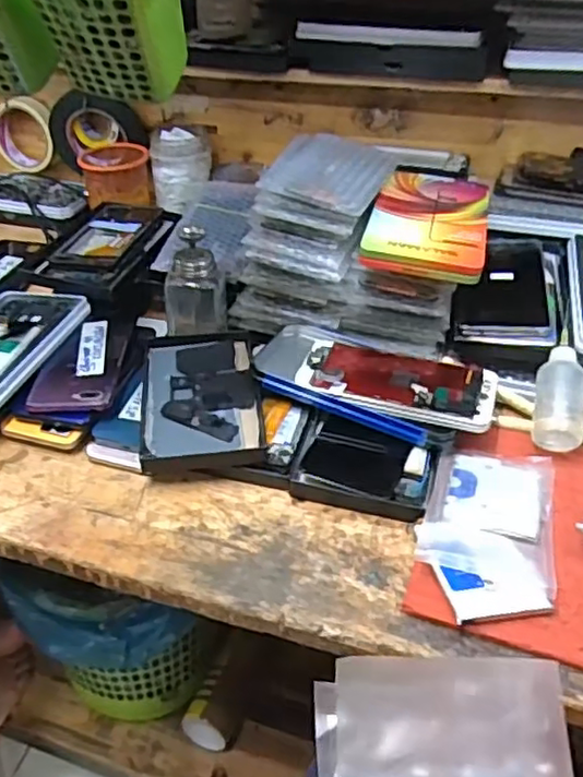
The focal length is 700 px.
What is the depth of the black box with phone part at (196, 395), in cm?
60.4
